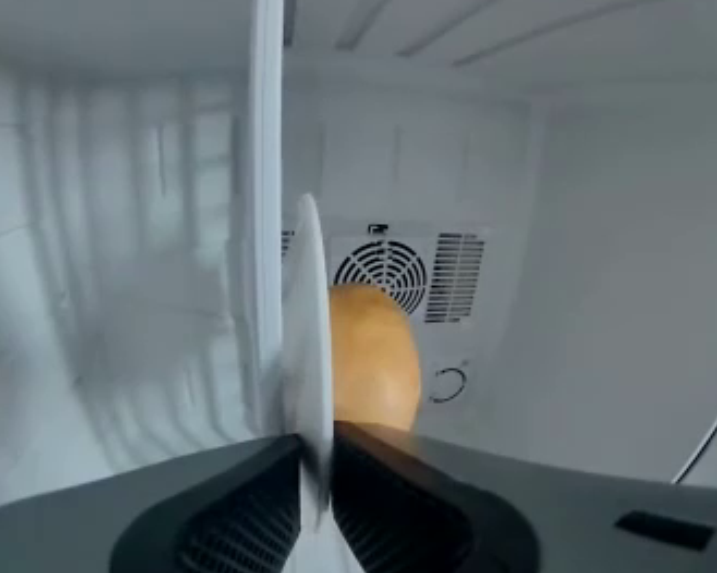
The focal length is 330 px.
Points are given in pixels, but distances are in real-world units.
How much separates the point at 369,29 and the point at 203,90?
0.384 ft

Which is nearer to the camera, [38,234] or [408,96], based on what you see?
[38,234]

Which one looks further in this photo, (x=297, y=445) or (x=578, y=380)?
(x=578, y=380)

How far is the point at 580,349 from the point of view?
0.229m

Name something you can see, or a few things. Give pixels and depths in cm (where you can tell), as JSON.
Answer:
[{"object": "plate", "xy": [310, 338]}, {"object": "food", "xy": [371, 349], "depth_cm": 13.7}]

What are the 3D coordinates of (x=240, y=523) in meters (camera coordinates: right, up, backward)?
(-0.027, -0.059, -0.068)

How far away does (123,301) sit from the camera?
0.222m

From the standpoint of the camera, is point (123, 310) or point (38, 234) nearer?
point (38, 234)

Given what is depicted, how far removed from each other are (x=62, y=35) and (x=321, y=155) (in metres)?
0.175

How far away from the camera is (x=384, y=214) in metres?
0.252

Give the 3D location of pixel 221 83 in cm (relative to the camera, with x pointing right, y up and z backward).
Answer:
(-9.0, 13.6, -18.4)

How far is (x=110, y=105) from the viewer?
164mm

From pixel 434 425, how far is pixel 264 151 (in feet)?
1.127

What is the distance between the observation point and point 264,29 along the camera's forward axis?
2.81 inches

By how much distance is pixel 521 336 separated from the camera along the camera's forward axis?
296 millimetres

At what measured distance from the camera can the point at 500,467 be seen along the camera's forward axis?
0.240 feet

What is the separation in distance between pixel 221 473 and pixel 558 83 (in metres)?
0.278

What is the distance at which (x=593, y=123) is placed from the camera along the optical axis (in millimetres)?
193
